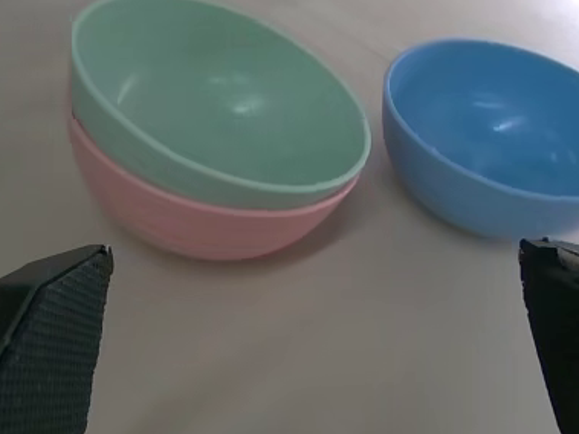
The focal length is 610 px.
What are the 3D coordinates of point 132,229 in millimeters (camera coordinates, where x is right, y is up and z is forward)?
(-62, -5, 235)

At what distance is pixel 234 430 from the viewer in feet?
0.690

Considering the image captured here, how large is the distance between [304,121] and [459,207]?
83 millimetres

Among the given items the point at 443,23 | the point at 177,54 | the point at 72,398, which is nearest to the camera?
the point at 72,398

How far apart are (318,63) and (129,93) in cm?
9.1

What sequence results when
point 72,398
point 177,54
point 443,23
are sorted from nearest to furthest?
point 72,398
point 177,54
point 443,23

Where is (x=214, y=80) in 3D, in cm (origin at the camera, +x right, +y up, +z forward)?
(-3.8, 6.9, 30.2)

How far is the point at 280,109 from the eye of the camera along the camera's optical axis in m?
0.302

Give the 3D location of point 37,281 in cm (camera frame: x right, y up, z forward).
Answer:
(-3.3, -0.8, 7.7)

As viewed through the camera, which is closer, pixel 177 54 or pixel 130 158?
pixel 130 158

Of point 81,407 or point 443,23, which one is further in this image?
point 443,23

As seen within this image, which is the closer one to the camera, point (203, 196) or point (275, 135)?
point (203, 196)

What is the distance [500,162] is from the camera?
336 mm

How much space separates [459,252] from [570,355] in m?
0.208

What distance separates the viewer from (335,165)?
26.4 cm

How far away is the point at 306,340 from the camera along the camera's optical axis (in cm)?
24.0

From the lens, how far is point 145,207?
0.220m

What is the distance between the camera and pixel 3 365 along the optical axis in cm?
6.3

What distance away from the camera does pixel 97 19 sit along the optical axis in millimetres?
244

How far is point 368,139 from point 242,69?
0.278 ft

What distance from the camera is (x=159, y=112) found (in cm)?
28.9

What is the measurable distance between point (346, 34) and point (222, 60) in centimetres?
15.6

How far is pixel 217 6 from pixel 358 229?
0.413ft
